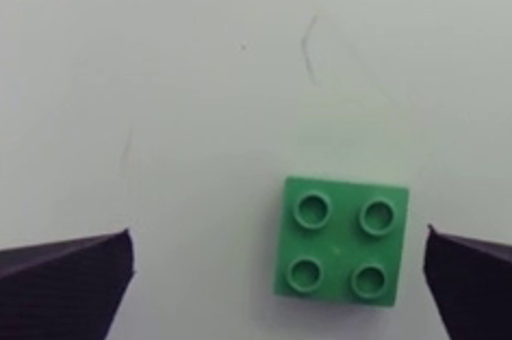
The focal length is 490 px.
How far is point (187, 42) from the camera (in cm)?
15.0
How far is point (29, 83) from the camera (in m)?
0.155
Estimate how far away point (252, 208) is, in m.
0.144
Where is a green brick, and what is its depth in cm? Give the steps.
Location: (341, 234)
Endpoints: (280, 235), (401, 247)
Size in the image = sqrt((401 - 280)^2 + (247 - 235)^2) = 122 px
Actual size: about 3.2 cm
Depth = focal length * actual size / size in the image = 490 * 3.2 / 122 = 12.9 cm
